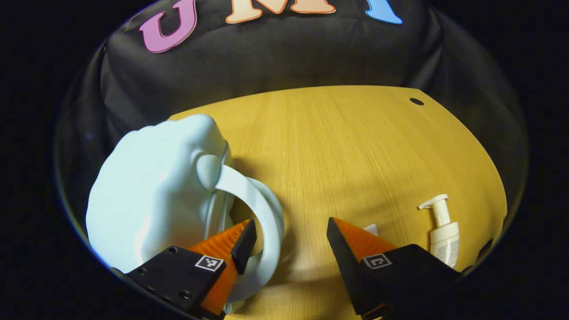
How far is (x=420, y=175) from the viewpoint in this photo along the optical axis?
0.18 m

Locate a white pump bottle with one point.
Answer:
(443, 233)

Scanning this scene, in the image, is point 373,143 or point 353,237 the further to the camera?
point 373,143

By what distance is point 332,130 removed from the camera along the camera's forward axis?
0.953 ft

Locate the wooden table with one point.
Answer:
[350, 148]

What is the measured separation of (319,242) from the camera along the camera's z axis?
6.18 inches

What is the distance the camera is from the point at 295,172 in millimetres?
235

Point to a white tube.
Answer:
(371, 229)

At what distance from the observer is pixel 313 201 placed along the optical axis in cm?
19.7

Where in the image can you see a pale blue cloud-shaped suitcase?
(157, 193)

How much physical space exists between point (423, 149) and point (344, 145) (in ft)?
0.55

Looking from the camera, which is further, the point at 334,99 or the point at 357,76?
the point at 357,76

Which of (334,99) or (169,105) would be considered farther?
(169,105)

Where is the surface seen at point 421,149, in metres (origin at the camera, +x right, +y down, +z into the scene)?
(0.256, -0.020, 0.213)

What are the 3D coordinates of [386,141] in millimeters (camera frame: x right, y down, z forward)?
(186, -37, 245)

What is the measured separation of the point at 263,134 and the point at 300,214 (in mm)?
196

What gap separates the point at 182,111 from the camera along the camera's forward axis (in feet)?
1.90

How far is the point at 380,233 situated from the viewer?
14.4cm

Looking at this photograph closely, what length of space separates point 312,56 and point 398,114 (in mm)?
344

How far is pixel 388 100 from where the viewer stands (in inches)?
13.85
